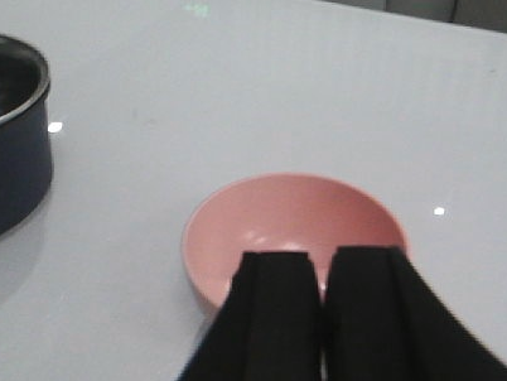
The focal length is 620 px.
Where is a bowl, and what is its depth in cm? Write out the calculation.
Location: (276, 211)
Edges: (183, 250), (394, 218)
Size in pixels = √((394 − 183)² + (250 − 218)²) = 213 px
Real size ≈ 13.2 cm
Distance = focal length × real size / size in pixels = 620 × 13.2 / 213 = 38.4 cm
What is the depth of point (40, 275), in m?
0.407
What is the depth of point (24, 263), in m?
0.416
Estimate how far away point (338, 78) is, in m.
0.693
